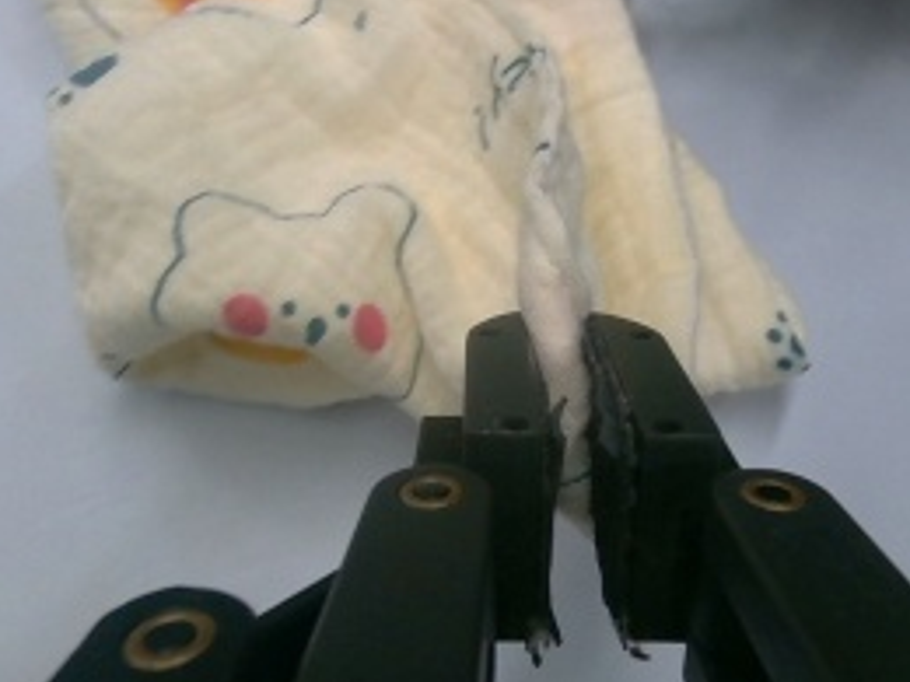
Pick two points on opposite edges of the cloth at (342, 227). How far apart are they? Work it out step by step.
Actual size: about 13.5 cm
Edges: (68, 227), (733, 227)
Apparent size = 733 - 68 = 665 px
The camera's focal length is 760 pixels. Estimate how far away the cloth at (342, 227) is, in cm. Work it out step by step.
Depth = focal length * actual size / apparent size = 760 * 13.5 / 665 = 15.4 cm
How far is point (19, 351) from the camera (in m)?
0.175
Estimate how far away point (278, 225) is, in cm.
13.4
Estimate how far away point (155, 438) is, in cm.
17.1
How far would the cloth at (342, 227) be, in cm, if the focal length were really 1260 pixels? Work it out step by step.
Depth = focal length * actual size / apparent size = 1260 * 13.5 / 665 = 25.6 cm
